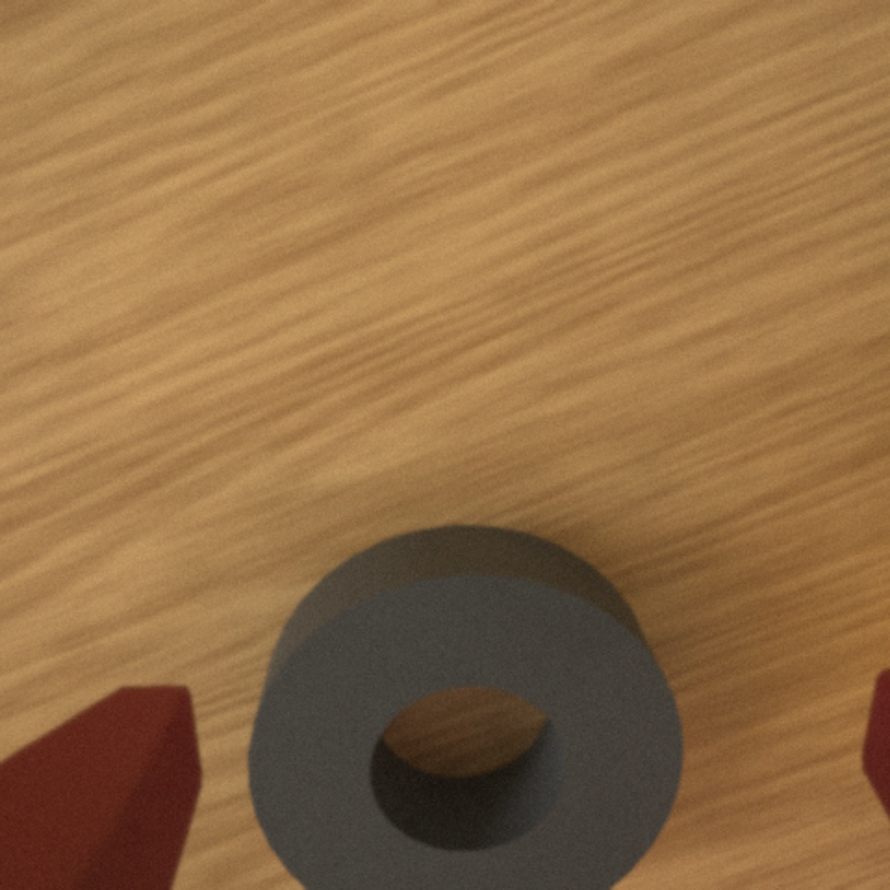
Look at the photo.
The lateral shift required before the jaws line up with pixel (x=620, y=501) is 0.8 inches to the right.
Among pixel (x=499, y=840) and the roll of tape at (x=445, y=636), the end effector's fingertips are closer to the roll of tape.
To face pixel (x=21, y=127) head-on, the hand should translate 2.8 inches to the left and 2.5 inches up.
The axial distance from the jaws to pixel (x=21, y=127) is 2.1 inches.
